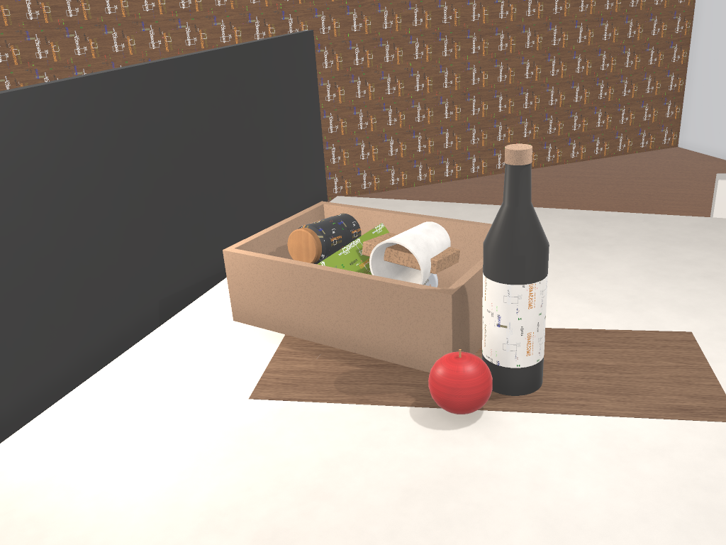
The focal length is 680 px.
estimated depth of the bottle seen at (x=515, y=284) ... 785mm
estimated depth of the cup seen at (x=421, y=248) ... 954mm
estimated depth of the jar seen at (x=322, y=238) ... 1060mm
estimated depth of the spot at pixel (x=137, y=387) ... 917mm
